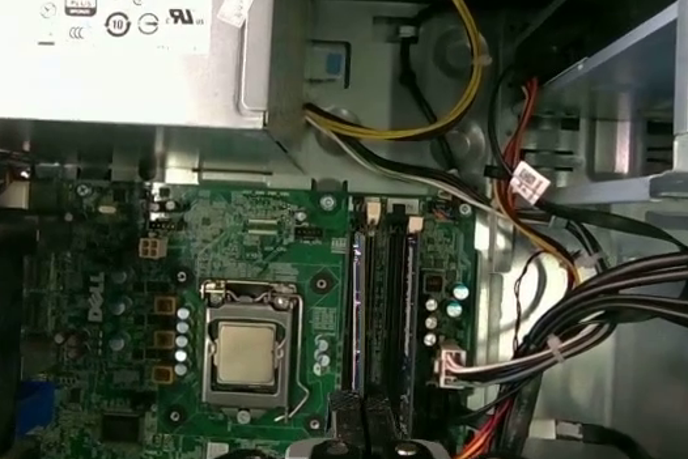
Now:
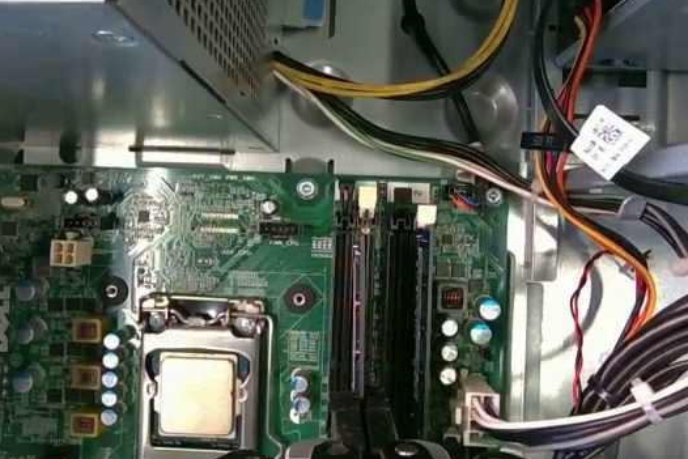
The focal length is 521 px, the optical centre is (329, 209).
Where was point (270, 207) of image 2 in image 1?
[302, 216]
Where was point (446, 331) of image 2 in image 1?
[429, 307]
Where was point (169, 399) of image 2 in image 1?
[225, 356]
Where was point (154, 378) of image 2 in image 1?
[214, 341]
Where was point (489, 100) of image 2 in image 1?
[464, 136]
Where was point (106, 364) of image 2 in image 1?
[179, 330]
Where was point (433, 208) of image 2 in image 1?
[421, 218]
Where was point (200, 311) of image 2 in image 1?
[248, 292]
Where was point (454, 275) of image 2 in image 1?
[435, 267]
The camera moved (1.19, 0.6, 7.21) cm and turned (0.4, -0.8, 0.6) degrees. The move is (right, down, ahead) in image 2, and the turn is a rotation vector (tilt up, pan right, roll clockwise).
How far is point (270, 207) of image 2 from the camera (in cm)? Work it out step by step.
Same point in image 1: (302, 216)
Lens distortion: small
With the camera's turn undone = (302, 216) rotated by (-0.4, 0.8, -0.6) degrees = (309, 220)
Shift in x = 309 - 270 = 39 px
Pixels from centre = 309 - 329 = -20 px
Depth = (focal length * move right - pixels from centre * move ahead) / shift = (521 * 1.19 - (-20) * 7.21) / 39 = (619.99 - (-144.2)) / 39 = 764.19 / 39 = 19.6 cm
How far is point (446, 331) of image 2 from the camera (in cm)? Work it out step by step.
Same point in image 1: (429, 307)
Lens distortion: small
With the camera's turn undone = (429, 307) rotated by (-0.4, 0.8, -0.6) degrees = (438, 310)
Shift in y = 310 - 331 = -21 px
Pixels from centre = 310 - 209 = 101 px
Depth = (focal length * move down - pixels from centre * move ahead) / shift = (521 * 0.6 - 101 * 7.21) / (-21) = (312.6 - 728.21) / (-21) = -415.61 / (-21) = 19.8 cm
